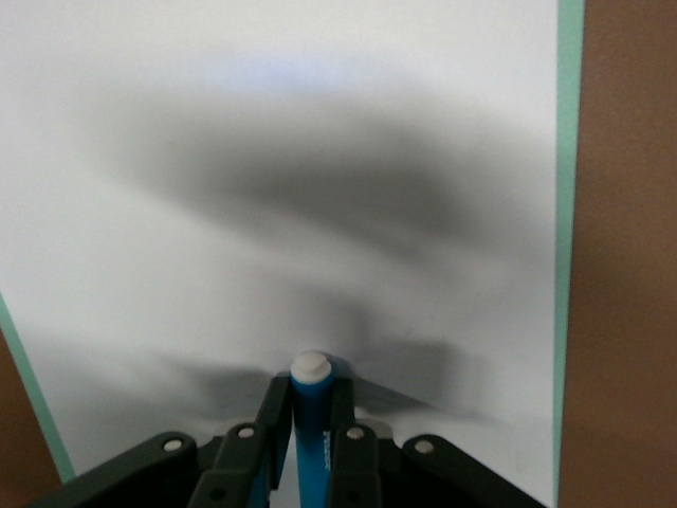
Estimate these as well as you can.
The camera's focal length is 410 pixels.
- Say how far the sheet seen at (317, 160) is from the blue marker seen at (311, 423). Give it in centimeters. Number only.
= 9.5
- How far does pixel (104, 105) lie from the point of view of this shot, in centimeters? Number only.
= 13.7
- is the camera less than 21 centimeters away from the blue marker seen at (311, 423)
= Yes.
- Is the sheet seen at (317, 160) in excess of 20 centimeters from the lens?
= No.
